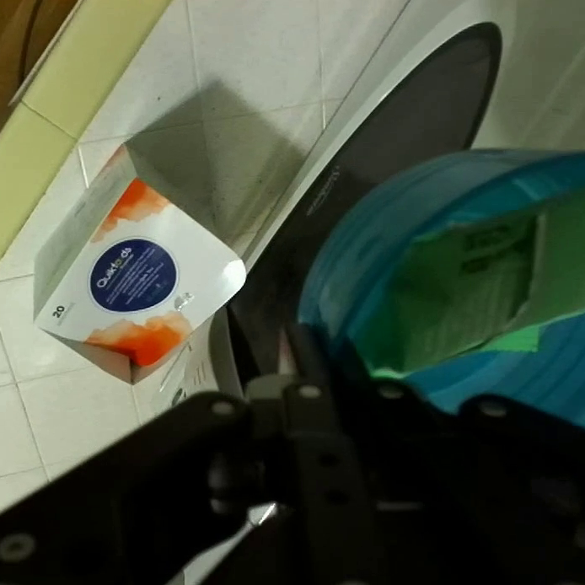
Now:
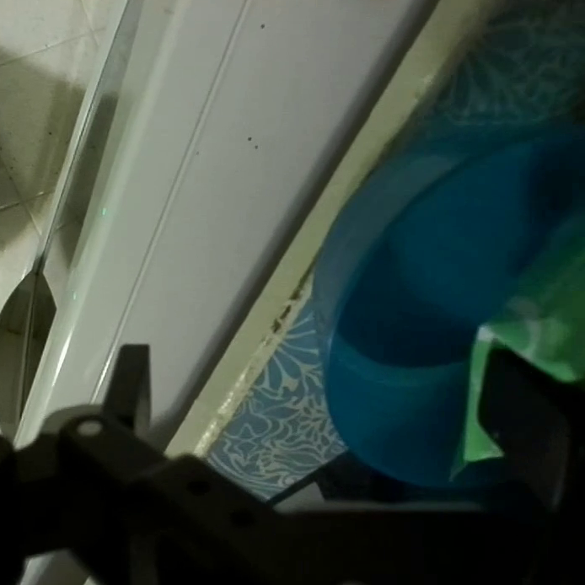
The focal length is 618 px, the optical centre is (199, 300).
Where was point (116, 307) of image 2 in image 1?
hidden
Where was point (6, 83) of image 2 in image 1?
[238, 132]
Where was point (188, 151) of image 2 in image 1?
hidden
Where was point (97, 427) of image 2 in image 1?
on the gripper
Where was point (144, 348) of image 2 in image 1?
moved
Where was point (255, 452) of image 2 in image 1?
out of view
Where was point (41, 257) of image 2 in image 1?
hidden
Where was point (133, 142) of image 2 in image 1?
hidden
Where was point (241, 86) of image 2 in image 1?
out of view
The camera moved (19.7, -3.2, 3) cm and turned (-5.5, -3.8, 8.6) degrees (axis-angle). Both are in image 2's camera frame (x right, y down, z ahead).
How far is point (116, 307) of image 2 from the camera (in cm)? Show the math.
Match in image 1: hidden, so can't triangulate
Depth ≈ 31.2 cm
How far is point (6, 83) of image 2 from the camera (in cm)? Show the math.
Match in image 1: (238, 132)
Lens distortion: small
Without the rotation = (238, 132) rotated by (5.5, 3.8, -8.6) degrees = (250, 58)
Shift in x = 250 - 6 = 244 px
Pixels from centre = 250 - 199 = 51 px
Depth = (focal length × move right - pixels from centre × move ahead) / shift = (618 × 19.7 - 51 × 3) / 244 = (12174.6 - 153) / 244 = 12021.6 / 244 = 49.3 cm
